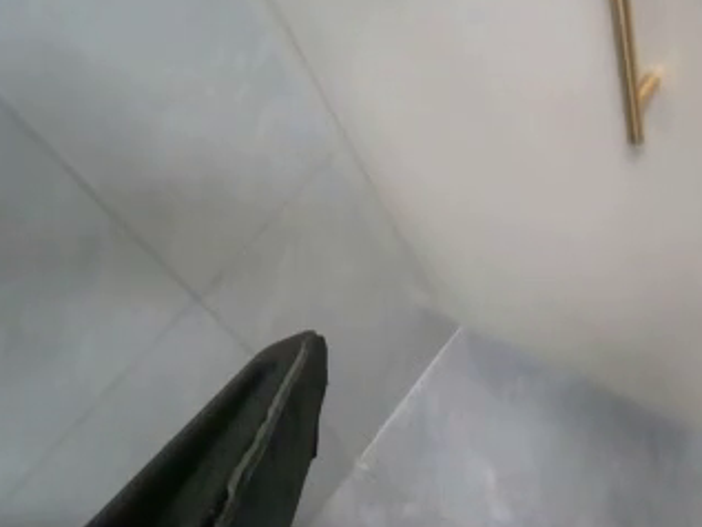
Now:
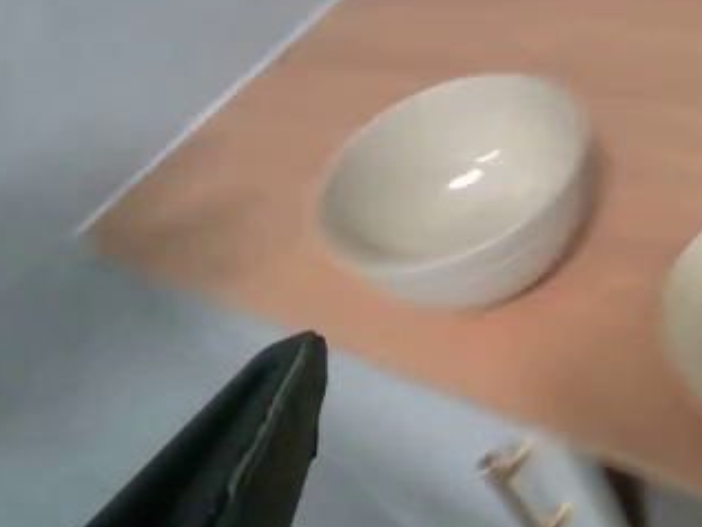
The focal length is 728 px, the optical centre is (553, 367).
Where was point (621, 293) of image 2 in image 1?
out of view
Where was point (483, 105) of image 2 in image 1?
out of view
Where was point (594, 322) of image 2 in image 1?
out of view
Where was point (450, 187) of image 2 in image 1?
out of view
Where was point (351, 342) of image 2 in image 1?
out of view
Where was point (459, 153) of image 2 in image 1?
out of view
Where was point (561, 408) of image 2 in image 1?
out of view
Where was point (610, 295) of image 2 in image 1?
out of view
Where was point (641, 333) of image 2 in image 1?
out of view
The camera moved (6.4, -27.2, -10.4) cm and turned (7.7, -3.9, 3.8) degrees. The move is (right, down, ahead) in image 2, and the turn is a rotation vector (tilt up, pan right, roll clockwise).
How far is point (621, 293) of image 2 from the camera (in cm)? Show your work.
In image 1: out of view, so can't triangulate
Estimated depth ≈ 42.5 cm
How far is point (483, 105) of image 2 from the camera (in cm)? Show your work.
In image 1: out of view, so can't triangulate
Estimated depth ≈ 48.8 cm
